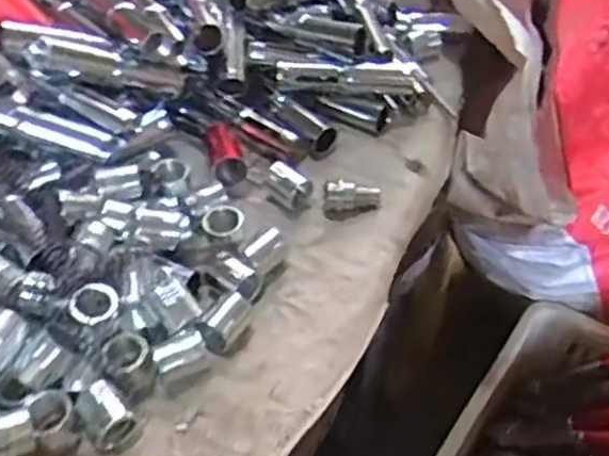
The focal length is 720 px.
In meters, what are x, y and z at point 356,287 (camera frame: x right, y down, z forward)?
(0.040, 0.045, 0.551)

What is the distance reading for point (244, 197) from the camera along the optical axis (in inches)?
24.02

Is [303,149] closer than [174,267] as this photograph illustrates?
No

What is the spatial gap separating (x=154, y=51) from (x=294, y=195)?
6.75 inches

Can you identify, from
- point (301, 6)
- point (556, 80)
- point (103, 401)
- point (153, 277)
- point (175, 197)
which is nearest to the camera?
point (103, 401)

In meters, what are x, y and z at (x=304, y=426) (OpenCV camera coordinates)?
(0.000, 0.129, 0.473)

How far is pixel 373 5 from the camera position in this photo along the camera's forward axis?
69.8 cm

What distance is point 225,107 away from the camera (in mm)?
656

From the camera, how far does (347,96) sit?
0.67 metres

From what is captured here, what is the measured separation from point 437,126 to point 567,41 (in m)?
0.15

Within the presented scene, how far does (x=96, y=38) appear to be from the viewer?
24.38 inches

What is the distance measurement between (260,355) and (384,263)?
12.5 cm

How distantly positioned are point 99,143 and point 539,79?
0.37 m

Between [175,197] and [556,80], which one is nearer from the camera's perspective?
[175,197]

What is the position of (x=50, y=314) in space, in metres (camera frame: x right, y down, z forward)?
(-0.169, 0.058, 0.492)

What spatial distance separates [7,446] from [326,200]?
11.43 inches

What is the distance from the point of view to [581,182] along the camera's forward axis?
67.3 cm

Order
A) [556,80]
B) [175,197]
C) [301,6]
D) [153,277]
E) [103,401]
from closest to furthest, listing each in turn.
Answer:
[103,401] → [153,277] → [175,197] → [556,80] → [301,6]

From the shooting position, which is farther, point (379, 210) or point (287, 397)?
point (379, 210)

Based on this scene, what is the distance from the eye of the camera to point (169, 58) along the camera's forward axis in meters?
0.62

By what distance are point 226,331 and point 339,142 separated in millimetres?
231

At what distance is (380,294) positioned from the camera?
55.2 cm

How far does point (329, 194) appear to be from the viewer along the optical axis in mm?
596
